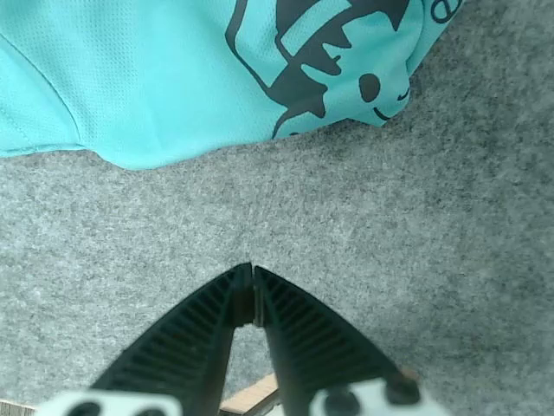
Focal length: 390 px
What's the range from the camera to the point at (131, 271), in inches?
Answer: 8 in
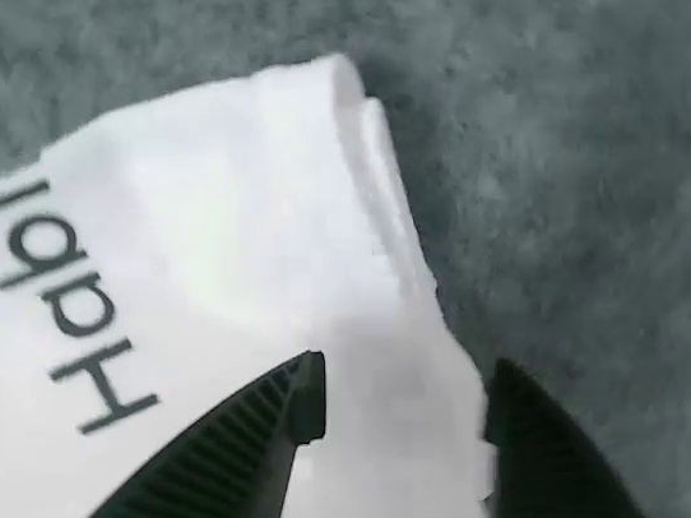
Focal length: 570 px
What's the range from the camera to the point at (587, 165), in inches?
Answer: 6 in
